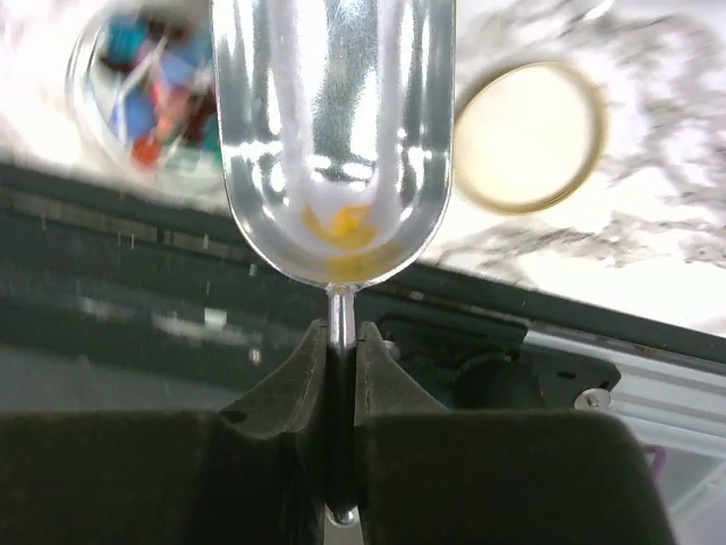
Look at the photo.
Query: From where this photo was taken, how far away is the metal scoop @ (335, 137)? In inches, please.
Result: 4.5 in
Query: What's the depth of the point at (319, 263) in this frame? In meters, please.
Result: 0.114 m
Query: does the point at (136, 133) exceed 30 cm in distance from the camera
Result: no
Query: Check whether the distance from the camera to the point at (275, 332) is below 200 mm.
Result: no
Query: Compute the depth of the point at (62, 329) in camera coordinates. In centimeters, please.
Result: 33.1 cm
